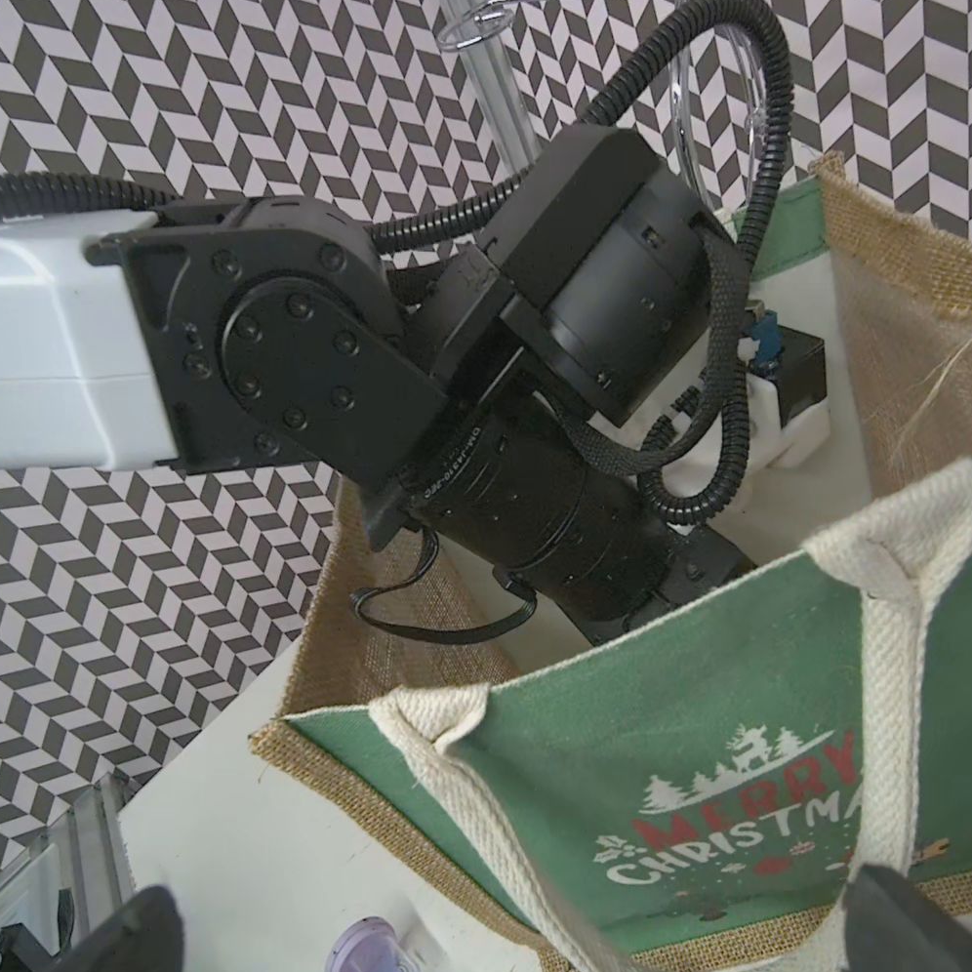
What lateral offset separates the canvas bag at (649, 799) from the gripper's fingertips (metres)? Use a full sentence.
The lateral move that lines the hand up with the canvas bag at (649, 799) is 0.055 m right.
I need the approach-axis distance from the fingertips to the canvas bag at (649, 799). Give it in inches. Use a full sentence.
The approach-axis offset between the TCP and the canvas bag at (649, 799) is 3.5 in.
